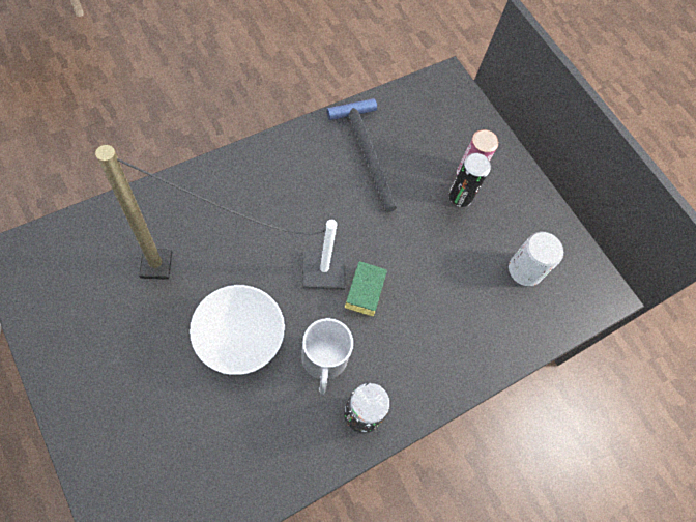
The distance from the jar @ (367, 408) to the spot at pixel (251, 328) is 28.2cm.
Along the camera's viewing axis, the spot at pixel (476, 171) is 121.3cm out.
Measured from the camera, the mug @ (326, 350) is 117.2cm away.
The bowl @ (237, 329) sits 117.1cm from the camera.
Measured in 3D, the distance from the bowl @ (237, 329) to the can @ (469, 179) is 53.8cm.
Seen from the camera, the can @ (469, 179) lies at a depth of 123.2cm.
